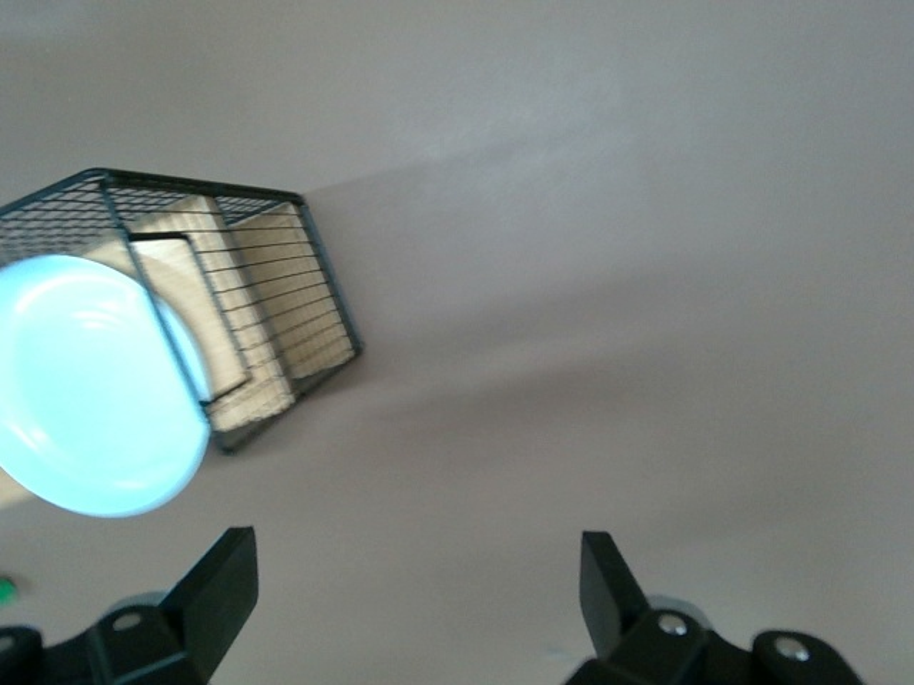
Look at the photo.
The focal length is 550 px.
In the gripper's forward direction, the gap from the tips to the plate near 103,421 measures 8in.
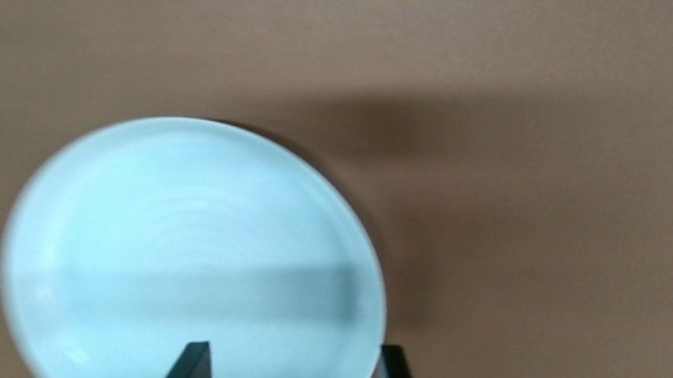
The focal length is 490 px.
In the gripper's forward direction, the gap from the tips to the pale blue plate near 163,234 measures 3in.
